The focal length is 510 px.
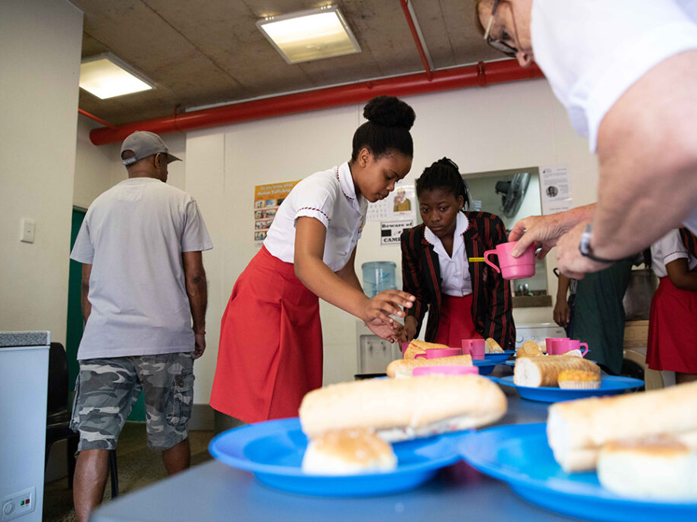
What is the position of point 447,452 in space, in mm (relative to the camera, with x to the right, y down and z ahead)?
(97, 188, 499)

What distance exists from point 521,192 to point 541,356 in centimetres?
439

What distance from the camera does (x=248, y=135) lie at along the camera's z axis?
5138 millimetres

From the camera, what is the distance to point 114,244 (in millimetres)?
2294

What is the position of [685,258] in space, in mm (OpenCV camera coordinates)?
(1762, -12, 2623)

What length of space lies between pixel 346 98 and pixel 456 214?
2518 mm

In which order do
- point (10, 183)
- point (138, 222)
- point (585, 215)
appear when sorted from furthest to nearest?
1. point (10, 183)
2. point (138, 222)
3. point (585, 215)

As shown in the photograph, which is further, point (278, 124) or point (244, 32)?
point (278, 124)

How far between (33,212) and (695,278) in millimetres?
3737

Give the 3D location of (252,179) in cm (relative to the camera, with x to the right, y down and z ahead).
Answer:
(-94, -80, 508)

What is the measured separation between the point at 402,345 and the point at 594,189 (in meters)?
3.32

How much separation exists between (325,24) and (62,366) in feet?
9.81

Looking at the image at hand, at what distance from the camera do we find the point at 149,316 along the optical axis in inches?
88.6

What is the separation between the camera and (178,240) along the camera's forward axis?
8.06 ft

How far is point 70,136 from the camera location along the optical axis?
11.3 feet

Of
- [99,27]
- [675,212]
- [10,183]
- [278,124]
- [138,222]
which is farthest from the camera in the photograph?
[278,124]

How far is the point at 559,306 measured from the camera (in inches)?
137

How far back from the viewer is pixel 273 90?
5142mm

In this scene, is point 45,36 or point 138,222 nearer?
point 138,222

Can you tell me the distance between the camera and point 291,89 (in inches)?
202

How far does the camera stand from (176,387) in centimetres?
231

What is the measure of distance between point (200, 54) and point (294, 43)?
858mm

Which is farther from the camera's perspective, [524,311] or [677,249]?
[524,311]
